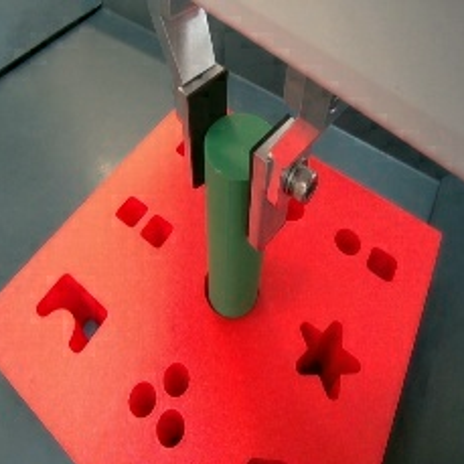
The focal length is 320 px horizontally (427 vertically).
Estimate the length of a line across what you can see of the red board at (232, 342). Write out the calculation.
Real span ≈ 24.3 cm
Edge pixels: (18, 274), (398, 396)
Span in the image = √((398 − 18)² + (396 − 274)²) = 399 px
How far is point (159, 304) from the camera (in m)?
0.201
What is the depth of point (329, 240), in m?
0.225
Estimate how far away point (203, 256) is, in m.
0.218
